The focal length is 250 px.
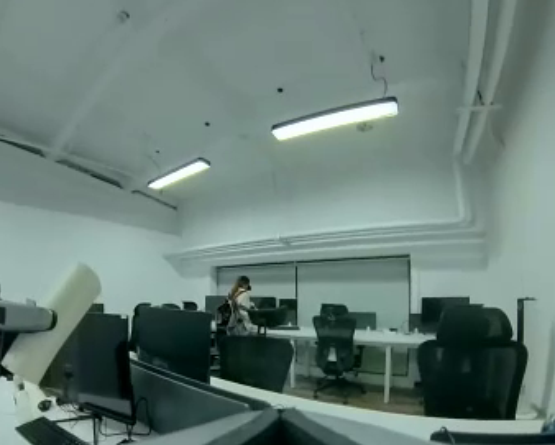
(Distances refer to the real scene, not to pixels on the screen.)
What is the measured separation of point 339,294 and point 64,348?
3.51 m

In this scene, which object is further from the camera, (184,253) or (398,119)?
(184,253)

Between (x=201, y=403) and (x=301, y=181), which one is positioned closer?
(x=201, y=403)

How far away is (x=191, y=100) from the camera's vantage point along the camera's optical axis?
290.5cm

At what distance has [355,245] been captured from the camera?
11.380 feet

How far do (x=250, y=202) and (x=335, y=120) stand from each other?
254.1cm

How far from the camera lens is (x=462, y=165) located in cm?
257.3

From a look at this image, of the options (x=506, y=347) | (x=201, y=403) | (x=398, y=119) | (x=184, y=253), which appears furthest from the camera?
(x=184, y=253)

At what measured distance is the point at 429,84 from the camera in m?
2.33

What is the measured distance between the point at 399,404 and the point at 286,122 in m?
3.28

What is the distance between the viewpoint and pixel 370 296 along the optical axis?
339.3cm

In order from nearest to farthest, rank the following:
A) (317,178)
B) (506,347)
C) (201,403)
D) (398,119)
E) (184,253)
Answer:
1. (201,403)
2. (506,347)
3. (398,119)
4. (317,178)
5. (184,253)

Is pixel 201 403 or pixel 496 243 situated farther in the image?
pixel 496 243

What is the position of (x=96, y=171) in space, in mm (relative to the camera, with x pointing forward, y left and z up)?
(4128, 3309, 1098)

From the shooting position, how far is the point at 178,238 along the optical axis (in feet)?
17.63

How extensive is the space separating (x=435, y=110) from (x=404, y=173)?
94.7 cm

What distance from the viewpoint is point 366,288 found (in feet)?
11.33

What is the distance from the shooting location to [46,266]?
9.960 ft

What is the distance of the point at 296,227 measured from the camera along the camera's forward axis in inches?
156.72

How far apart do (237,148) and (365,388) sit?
390.9 centimetres

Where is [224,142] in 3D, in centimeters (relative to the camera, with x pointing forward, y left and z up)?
(367.4, 76.8, 119.2)

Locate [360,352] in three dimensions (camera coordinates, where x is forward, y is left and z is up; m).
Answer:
(2.652, -1.037, -1.546)

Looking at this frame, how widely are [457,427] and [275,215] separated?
12.444 feet
